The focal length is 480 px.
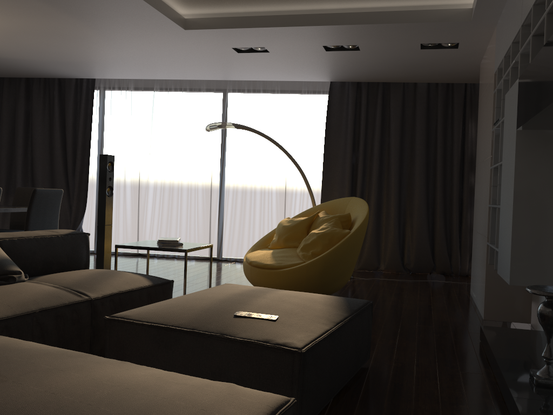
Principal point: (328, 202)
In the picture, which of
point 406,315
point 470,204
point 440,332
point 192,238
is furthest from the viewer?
point 192,238

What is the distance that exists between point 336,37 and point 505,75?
171 centimetres

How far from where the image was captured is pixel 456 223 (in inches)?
243

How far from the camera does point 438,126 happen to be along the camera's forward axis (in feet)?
20.2

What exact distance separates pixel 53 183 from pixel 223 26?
4250mm

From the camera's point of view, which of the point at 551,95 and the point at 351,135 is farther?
the point at 351,135

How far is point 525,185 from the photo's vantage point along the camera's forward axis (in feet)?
9.59

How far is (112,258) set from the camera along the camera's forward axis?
6703 mm

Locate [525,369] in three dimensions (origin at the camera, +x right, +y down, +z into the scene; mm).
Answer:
(1064, 900, 2568)

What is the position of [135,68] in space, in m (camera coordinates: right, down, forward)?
(-2.43, -1.68, 5.97)

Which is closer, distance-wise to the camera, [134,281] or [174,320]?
[174,320]

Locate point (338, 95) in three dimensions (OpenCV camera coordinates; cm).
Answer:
(14, -144, 636)

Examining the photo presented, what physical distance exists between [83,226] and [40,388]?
6.43 m

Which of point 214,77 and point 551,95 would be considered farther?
point 214,77

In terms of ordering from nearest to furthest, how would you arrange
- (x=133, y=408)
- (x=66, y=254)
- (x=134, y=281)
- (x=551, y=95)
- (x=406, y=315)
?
(x=133, y=408), (x=551, y=95), (x=134, y=281), (x=66, y=254), (x=406, y=315)

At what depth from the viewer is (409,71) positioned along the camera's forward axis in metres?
5.57

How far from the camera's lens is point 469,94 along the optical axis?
20.0 ft

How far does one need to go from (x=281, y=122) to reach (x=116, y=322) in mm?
4874

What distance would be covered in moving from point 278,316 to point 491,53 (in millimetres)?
3228

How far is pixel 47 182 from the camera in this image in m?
7.01

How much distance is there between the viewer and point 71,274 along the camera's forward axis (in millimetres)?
2996

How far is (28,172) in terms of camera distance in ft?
23.1

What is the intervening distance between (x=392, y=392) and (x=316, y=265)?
1663mm
